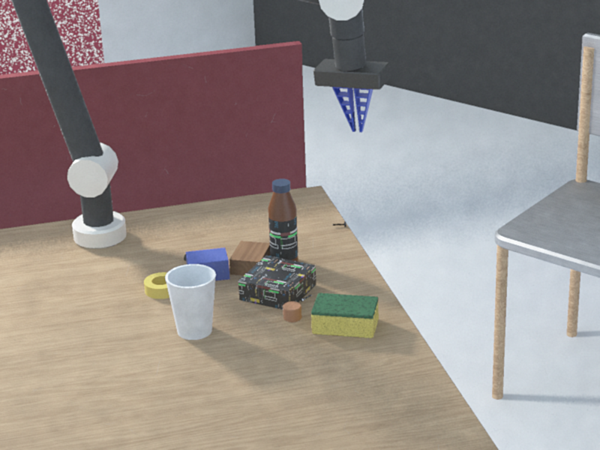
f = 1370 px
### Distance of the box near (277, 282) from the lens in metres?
about 2.20 m

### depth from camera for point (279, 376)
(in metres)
about 2.02 m

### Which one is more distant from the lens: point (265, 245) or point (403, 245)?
point (403, 245)

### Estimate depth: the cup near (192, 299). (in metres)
about 2.08 m

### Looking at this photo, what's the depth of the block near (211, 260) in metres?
about 2.28 m

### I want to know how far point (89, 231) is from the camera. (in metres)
about 2.40 m

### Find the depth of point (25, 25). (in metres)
about 2.26 m

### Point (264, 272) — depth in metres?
about 2.23 m

